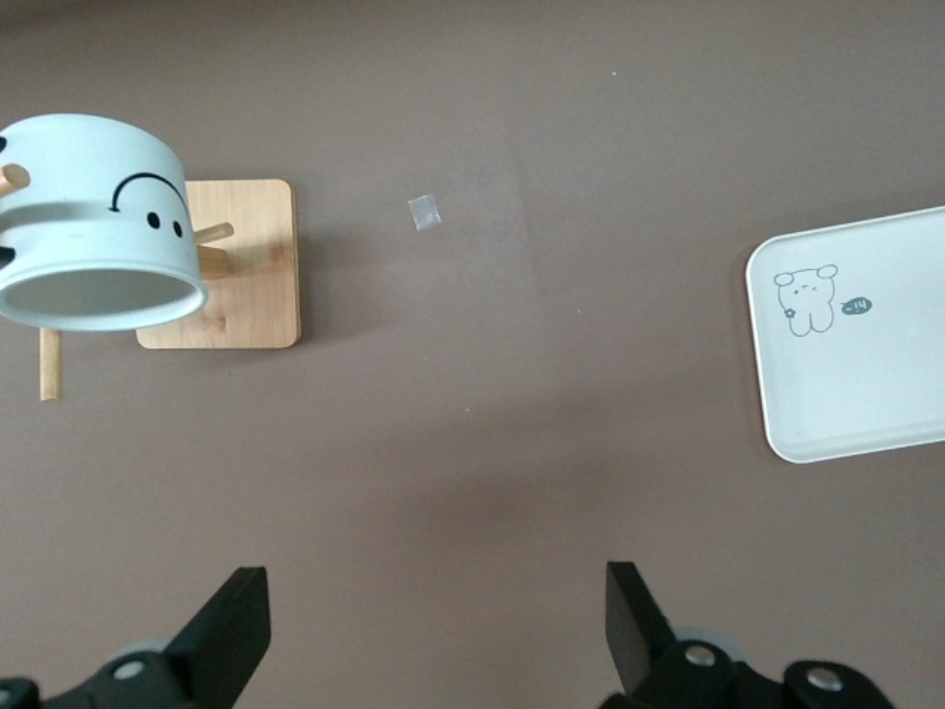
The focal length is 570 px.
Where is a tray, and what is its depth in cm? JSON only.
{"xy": [845, 299], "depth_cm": 53.8}
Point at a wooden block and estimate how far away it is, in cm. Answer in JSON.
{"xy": [251, 310], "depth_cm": 55.3}
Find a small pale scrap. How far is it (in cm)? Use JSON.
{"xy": [424, 210], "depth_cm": 54.4}
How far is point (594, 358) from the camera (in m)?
0.553
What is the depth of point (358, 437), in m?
0.569
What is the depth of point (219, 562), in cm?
58.8
